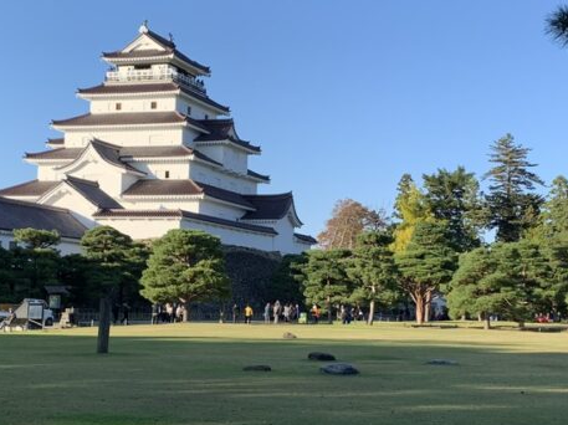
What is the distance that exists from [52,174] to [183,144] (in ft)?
29.0

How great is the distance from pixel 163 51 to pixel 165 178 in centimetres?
894

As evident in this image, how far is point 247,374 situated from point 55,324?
71.9ft

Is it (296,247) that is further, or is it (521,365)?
(296,247)

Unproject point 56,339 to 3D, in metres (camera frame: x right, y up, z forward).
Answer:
(-6.73, -3.80, 25.69)

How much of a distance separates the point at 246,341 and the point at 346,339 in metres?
4.45

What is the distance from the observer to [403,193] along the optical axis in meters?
62.8

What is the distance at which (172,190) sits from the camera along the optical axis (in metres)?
53.5

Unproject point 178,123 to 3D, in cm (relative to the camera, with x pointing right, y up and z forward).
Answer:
(-678, 565, 5671)

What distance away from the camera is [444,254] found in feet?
163

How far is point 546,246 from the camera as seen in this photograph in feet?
162

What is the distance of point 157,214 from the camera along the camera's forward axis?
170 ft

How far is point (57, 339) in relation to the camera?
25.7m

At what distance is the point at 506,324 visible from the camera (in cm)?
5214

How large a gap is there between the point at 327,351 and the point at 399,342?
6683 mm

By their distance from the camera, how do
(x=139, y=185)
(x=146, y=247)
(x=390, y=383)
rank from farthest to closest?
(x=139, y=185)
(x=146, y=247)
(x=390, y=383)

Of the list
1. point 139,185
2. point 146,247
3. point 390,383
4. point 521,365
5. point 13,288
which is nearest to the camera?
point 390,383

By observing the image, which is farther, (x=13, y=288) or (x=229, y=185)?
(x=229, y=185)

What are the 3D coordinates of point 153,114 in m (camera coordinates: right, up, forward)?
(-8.52, 6.31, 57.80)

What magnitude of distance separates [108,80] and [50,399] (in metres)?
51.8

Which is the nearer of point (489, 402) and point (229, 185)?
point (489, 402)

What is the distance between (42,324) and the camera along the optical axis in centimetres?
3326

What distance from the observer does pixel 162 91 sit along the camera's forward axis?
5841 cm
